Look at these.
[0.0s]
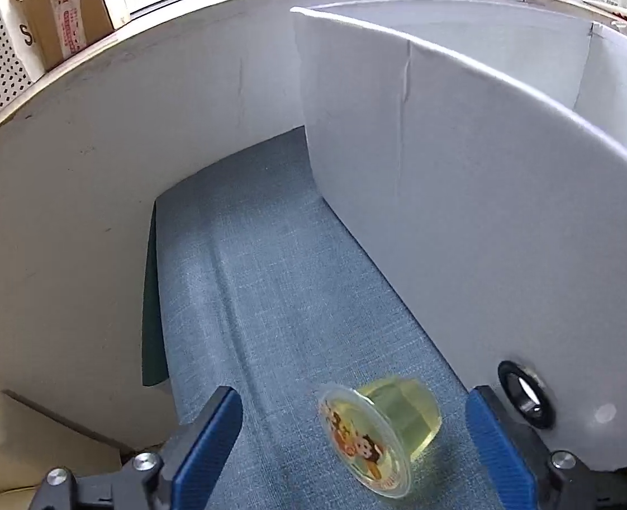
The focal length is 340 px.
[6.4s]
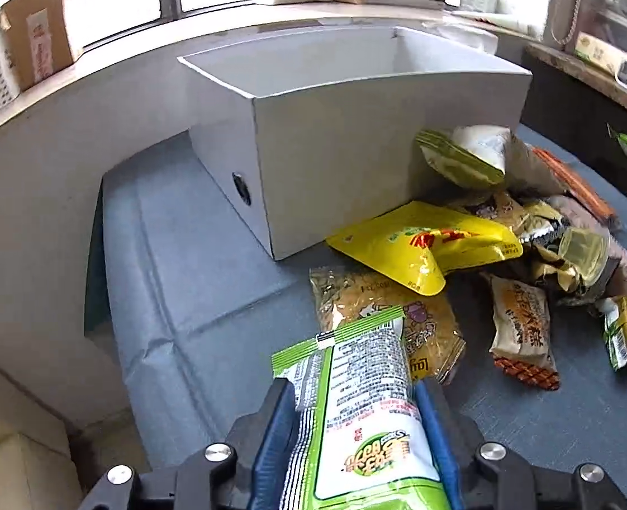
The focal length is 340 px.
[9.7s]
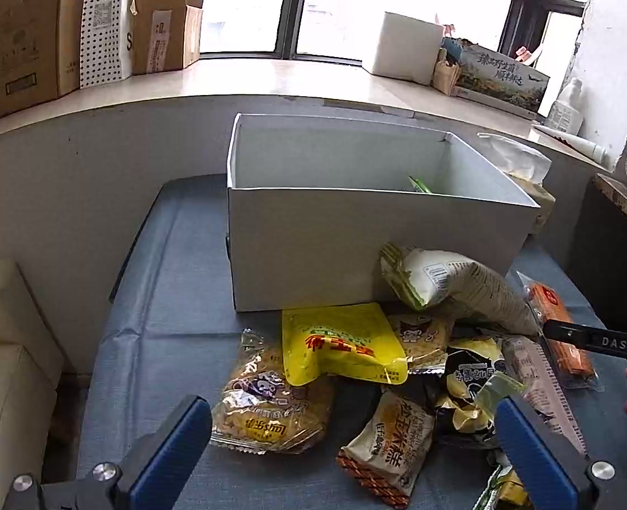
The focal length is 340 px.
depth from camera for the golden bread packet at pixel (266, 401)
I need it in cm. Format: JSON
{"value_cm": 21.3}
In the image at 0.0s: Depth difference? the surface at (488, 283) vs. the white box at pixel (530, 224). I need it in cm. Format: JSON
{"value_cm": 2.4}
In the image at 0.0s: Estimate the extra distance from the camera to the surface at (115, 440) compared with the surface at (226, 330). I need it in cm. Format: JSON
{"value_cm": 36.7}
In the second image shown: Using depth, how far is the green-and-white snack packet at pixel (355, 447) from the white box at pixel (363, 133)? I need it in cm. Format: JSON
{"value_cm": 18.4}
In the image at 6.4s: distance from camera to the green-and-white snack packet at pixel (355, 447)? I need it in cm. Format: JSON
{"value_cm": 8.3}
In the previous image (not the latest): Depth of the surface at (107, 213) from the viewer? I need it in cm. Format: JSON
{"value_cm": 31.7}
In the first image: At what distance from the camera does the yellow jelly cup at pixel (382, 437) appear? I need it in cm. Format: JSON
{"value_cm": 9.2}
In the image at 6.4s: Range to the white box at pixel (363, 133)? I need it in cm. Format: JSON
{"value_cm": 21.0}
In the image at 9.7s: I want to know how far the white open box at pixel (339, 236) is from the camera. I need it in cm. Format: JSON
{"value_cm": 26.5}
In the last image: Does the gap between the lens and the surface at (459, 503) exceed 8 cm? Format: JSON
{"value": true}
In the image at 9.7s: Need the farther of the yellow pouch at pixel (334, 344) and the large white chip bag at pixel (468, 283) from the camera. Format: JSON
{"value": "large white chip bag"}
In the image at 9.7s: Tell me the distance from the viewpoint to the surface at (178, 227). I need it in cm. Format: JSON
{"value_cm": 39.3}
